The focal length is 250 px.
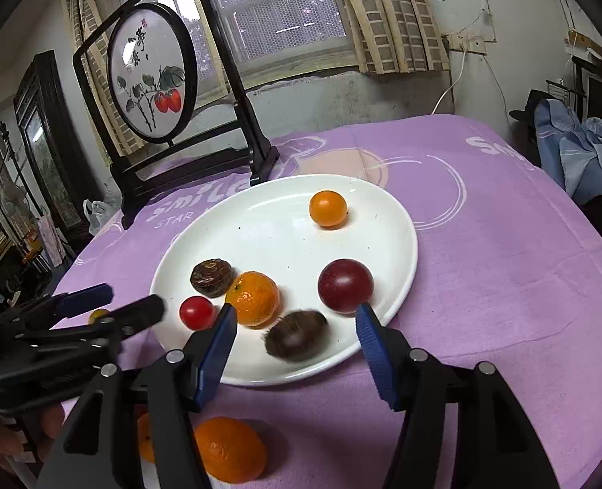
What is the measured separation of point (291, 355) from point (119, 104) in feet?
1.98

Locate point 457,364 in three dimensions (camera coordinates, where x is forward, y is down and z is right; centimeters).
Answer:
(12.2, 7.7, 10.2)

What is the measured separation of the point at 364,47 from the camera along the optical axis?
0.61 m

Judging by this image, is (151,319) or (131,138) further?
(131,138)

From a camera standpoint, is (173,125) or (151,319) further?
(173,125)

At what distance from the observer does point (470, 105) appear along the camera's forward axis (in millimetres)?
738

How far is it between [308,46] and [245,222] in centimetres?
87.6

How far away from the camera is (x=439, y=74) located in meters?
0.69

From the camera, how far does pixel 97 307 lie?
15.3cm

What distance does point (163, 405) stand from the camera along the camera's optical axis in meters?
0.05

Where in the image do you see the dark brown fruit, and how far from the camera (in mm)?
(295, 336), 145 mm

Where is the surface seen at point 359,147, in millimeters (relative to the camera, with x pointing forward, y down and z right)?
(369, -157, 94)

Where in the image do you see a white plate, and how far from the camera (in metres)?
[269, 232], 0.281 metres

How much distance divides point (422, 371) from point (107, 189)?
5.871ft

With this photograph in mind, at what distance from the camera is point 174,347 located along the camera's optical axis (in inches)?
6.28

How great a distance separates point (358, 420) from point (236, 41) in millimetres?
1197

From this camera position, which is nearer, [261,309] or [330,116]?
[261,309]

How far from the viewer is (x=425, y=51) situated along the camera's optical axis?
1.804 ft

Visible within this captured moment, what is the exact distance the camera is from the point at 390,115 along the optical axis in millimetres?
866
